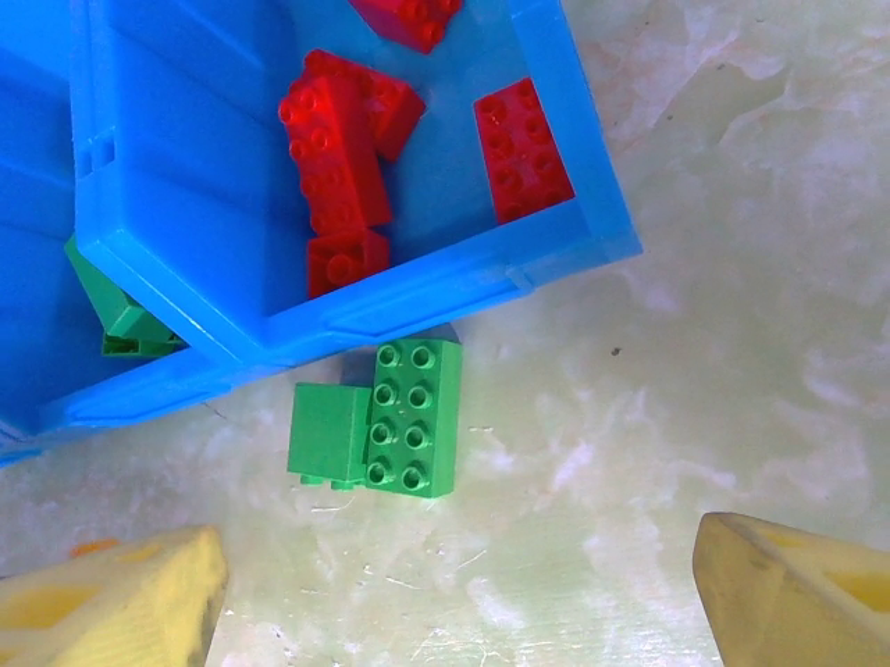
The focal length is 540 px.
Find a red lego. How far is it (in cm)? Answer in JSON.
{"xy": [344, 257], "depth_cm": 23.5}
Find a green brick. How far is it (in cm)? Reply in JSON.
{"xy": [412, 434], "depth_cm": 21.9}
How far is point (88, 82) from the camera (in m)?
0.186
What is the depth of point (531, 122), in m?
0.212
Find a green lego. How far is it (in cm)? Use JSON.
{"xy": [125, 318], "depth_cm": 24.8}
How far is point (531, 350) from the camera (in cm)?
22.3
